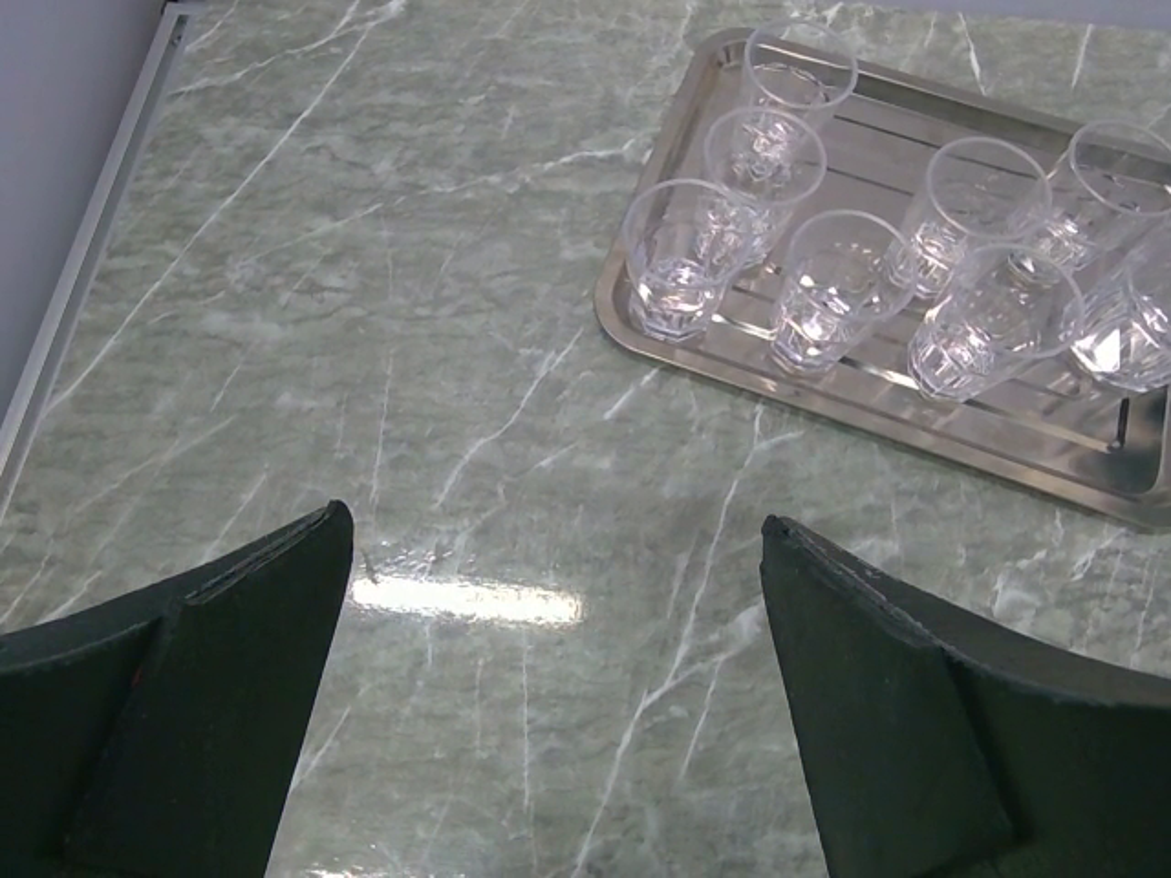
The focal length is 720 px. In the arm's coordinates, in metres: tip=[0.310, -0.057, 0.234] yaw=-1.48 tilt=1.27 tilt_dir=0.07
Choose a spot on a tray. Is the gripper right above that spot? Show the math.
Tray: at (1058, 434)
Going straight down, the gripper lands at: (553, 647)
Gap right in the image ≈ 0.278 m
Gap up in the image ≈ 0.116 m
Image right, in the arm's axes = (cos(yaw), sin(yaw)) = (cos(-1.48), sin(-1.48)) = (0.091, -0.996)
Image up, in the arm's axes = (-sin(yaw), cos(yaw)) = (0.996, 0.091)
Move = gap right × image right + gap up × image up = 0.278 × (0.091, -0.996) + 0.116 × (0.996, 0.091) = (0.141, -0.266) m
Goal = tip + move = (0.310, -0.057) + (0.141, -0.266) = (0.451, -0.323) m
Distance to move = √(0.141² + (-0.266)²) = 0.301 m
Lined up (within 0.02 m)? 0.301 ≥ 0.02, so no
